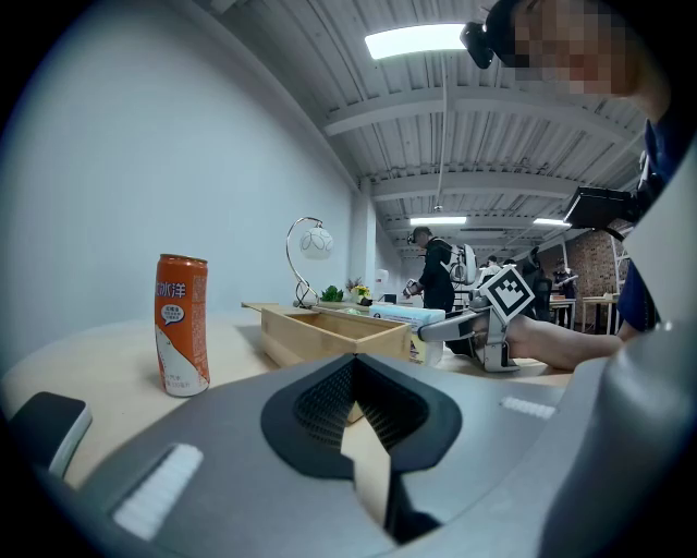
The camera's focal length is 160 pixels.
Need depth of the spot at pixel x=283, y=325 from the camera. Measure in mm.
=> 216 mm
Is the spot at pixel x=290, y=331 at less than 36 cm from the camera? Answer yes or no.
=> yes
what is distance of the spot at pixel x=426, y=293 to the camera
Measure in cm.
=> 141.5 cm
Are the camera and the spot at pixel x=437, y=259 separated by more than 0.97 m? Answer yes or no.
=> yes
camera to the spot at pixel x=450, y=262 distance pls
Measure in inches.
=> 50.6 in
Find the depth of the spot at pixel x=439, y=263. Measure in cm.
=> 130.8 cm
